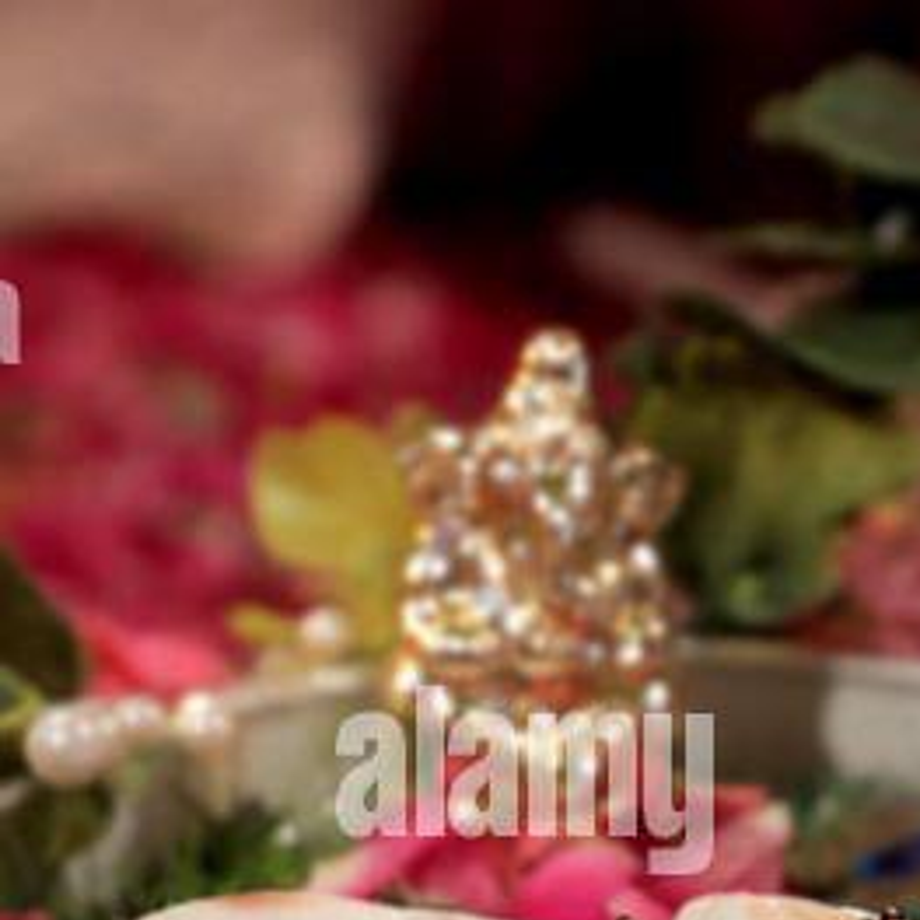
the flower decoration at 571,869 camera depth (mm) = 431
